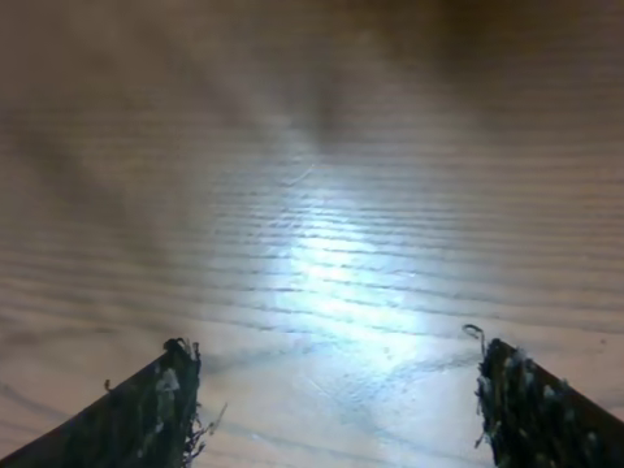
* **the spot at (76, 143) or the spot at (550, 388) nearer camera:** the spot at (550, 388)
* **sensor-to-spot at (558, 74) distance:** 139 mm
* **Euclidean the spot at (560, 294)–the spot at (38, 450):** 179 mm
